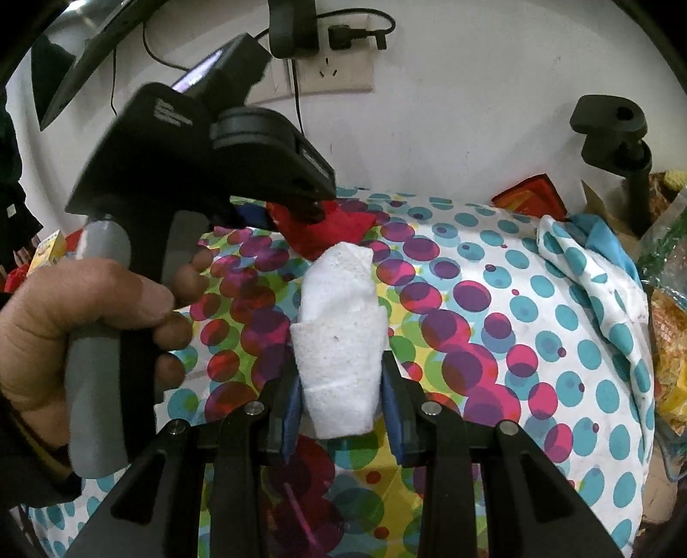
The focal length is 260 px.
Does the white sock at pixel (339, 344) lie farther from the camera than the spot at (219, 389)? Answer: No.
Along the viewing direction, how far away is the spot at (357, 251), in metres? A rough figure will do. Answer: 0.12 metres.
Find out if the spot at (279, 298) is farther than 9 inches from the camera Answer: No.
